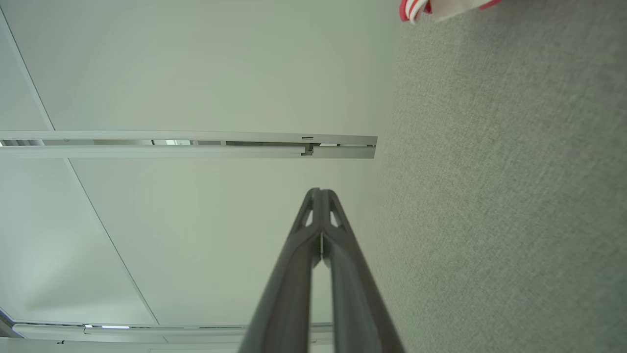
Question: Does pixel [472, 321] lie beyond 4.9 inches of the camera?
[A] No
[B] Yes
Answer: [B]

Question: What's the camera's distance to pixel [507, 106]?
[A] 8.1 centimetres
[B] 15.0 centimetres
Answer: [B]

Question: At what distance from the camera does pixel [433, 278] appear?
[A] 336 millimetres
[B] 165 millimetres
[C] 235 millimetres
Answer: [C]

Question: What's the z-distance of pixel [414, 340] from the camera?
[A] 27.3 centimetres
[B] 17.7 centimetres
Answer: [A]

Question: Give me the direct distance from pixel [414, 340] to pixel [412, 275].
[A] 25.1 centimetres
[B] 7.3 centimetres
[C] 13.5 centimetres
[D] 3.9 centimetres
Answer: [B]

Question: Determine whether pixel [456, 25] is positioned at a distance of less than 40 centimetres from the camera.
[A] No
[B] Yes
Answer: [B]

